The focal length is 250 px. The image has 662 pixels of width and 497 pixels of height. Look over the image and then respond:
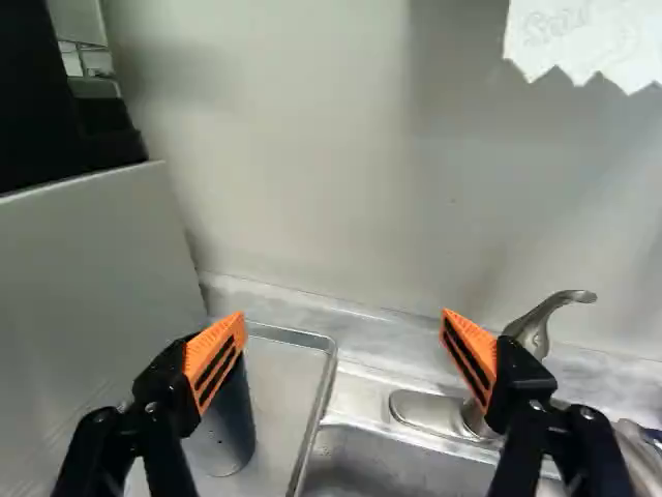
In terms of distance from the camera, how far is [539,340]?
269 millimetres

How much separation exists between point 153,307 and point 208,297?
14.6 cm

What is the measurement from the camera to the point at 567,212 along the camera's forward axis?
303 millimetres

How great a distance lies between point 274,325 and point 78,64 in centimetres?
42.6

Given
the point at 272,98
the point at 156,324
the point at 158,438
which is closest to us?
the point at 158,438

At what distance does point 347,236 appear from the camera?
0.389 metres

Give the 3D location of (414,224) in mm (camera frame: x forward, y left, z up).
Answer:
(355, -105, 49)

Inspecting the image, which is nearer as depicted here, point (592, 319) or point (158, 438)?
point (158, 438)

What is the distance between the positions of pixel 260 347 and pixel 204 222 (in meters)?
0.249

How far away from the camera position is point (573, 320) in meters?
0.369

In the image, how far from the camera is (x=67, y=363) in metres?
0.248

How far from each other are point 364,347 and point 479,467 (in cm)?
22.7

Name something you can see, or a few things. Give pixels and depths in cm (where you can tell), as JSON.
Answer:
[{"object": "paper towel", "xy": [596, 42]}, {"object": "cup", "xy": [231, 431], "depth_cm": 25.6}]

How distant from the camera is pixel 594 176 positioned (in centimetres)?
27.9

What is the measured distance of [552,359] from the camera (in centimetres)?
38.2

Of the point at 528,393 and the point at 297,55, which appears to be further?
the point at 297,55

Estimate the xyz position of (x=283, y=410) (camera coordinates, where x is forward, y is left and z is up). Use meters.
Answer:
(0.364, 0.084, -0.224)

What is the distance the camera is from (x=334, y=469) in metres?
0.355
